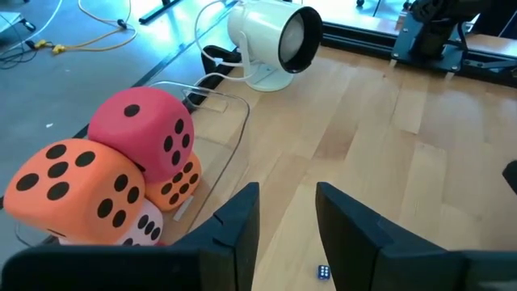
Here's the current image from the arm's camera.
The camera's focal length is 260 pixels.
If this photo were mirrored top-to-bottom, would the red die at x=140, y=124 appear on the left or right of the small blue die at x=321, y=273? left
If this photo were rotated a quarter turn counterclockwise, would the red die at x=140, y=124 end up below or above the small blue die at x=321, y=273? below
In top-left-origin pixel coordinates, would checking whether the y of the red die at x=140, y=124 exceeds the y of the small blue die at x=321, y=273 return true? no
